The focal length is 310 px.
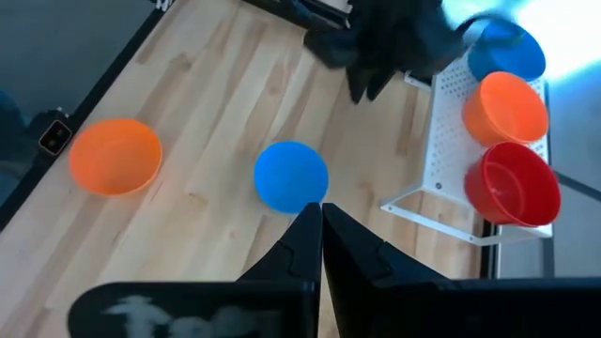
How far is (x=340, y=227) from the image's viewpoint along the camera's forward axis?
86mm

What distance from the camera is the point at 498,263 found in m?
0.554

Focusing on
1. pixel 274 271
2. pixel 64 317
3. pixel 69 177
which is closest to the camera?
pixel 274 271

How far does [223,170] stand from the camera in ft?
1.657

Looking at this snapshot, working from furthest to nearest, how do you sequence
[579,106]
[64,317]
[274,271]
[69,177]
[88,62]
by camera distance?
[579,106] > [88,62] > [69,177] > [64,317] > [274,271]

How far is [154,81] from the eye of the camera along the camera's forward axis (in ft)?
1.742

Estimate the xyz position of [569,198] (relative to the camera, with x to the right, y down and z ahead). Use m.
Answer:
(1.630, 0.190, 1.822)

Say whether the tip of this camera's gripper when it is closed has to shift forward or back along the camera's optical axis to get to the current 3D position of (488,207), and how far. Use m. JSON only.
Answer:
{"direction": "forward", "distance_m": 0.290}

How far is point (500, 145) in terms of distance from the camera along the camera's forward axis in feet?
1.380

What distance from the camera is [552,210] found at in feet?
1.328

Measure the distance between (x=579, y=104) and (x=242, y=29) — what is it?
264.1cm

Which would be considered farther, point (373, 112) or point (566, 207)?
point (566, 207)

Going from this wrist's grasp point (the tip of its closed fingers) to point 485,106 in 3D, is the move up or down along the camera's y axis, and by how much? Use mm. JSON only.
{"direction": "up", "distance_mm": 105}

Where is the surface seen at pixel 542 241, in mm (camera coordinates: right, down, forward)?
(1334, 409, 1658)

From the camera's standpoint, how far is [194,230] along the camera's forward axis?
1.517 feet

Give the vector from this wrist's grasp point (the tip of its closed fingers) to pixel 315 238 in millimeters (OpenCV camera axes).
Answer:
(-6, 0, -31)

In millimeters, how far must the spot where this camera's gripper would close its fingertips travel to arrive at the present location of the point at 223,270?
389

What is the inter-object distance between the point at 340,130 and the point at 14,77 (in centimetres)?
54.8

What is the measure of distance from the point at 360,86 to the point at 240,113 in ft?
0.835

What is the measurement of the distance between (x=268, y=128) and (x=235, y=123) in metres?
0.058

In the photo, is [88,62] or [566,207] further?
[566,207]

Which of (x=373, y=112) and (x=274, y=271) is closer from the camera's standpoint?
(x=274, y=271)

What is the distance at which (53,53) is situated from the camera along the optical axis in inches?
20.24

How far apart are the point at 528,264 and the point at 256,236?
172.7cm

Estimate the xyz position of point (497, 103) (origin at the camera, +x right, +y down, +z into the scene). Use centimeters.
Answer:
(31.5, -10.0, 48.1)

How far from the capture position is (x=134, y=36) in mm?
552

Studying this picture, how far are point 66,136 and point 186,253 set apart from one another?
247 millimetres
